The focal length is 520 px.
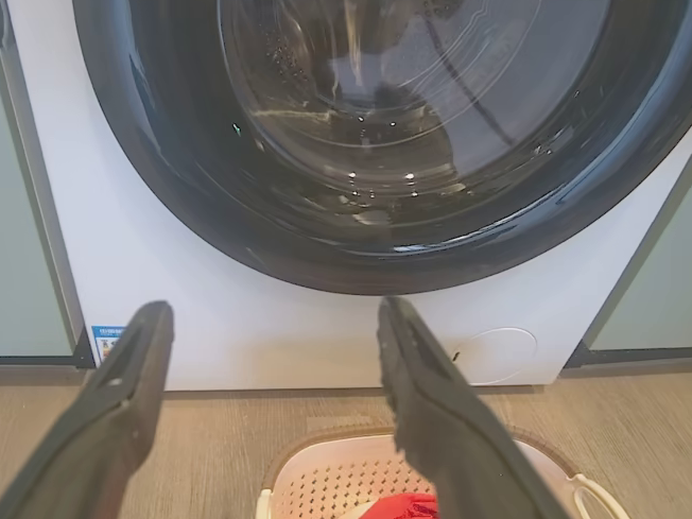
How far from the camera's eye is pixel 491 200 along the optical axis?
0.486 m

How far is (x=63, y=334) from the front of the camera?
567 mm

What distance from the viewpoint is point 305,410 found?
67.9 cm

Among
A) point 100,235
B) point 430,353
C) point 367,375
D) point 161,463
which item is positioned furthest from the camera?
point 367,375

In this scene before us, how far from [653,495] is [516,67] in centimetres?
55.5

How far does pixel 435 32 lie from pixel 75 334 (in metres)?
0.492

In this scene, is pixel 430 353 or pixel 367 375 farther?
pixel 367 375

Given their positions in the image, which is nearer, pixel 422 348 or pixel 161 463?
pixel 422 348

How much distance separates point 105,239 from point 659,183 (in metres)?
0.548

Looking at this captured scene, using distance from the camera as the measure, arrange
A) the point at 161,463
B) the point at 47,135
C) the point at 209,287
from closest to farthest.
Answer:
the point at 47,135
the point at 209,287
the point at 161,463

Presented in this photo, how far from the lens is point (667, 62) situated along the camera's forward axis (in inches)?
16.44

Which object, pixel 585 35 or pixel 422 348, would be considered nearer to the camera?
pixel 422 348

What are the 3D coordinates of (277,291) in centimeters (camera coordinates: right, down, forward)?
(-7.4, 3.4, 54.9)

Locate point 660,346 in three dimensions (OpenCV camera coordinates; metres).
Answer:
(0.431, 0.120, 0.756)

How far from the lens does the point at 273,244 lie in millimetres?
471

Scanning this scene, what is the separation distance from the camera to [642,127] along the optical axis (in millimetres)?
448

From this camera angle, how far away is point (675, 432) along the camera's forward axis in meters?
0.753

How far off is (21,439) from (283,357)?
1.106 feet

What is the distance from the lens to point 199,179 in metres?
0.425

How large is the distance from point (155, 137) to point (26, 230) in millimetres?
187

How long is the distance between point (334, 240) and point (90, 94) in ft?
0.789

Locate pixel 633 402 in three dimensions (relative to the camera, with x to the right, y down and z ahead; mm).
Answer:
(409, 206, 784)

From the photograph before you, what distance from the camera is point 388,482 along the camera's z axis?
545 millimetres
